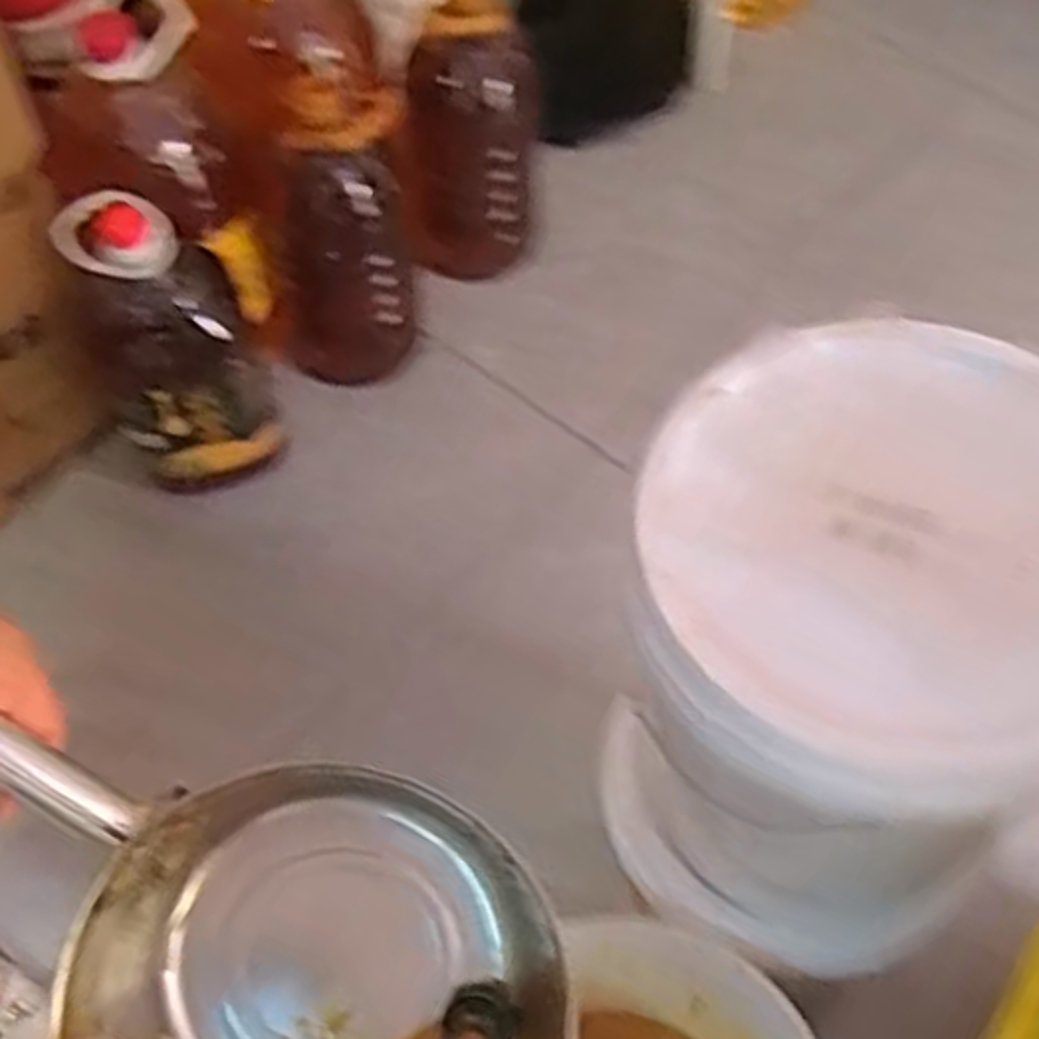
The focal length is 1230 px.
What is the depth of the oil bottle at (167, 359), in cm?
129.8
